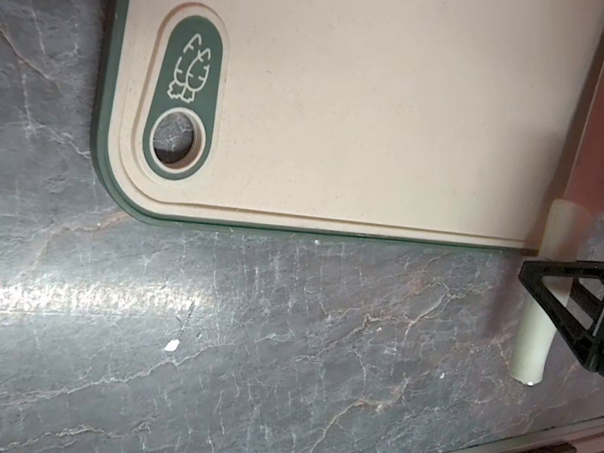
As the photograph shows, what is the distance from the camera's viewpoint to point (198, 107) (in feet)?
0.65

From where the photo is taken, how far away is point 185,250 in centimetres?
22.8

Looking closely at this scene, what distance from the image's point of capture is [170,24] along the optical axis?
18.1cm

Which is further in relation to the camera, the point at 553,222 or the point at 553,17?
the point at 553,222

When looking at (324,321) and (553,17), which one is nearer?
(324,321)

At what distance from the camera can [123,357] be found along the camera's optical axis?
223mm

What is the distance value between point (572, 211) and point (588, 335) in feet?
0.28

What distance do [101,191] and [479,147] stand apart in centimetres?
24.4

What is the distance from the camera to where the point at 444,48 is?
285 mm

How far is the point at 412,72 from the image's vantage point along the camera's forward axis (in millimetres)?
276

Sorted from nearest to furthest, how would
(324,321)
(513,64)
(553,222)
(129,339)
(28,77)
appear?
(28,77), (129,339), (324,321), (513,64), (553,222)

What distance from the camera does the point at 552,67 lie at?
1.162ft

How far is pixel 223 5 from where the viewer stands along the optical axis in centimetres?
19.5

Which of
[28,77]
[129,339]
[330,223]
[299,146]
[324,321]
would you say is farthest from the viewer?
[324,321]

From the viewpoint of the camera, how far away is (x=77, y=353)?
0.21 metres

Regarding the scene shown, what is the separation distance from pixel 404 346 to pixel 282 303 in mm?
127

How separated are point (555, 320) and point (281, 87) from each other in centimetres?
25.8

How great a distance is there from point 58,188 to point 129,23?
0.228ft

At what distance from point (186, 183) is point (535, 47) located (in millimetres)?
248

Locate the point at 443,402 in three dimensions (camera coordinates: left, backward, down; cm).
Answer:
(-11.0, -42.6, 13.7)

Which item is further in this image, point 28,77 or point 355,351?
point 355,351

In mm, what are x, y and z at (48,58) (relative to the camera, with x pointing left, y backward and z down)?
(98, -163, -62)

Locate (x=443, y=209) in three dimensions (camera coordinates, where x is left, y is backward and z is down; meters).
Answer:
(-0.086, -0.331, -0.010)
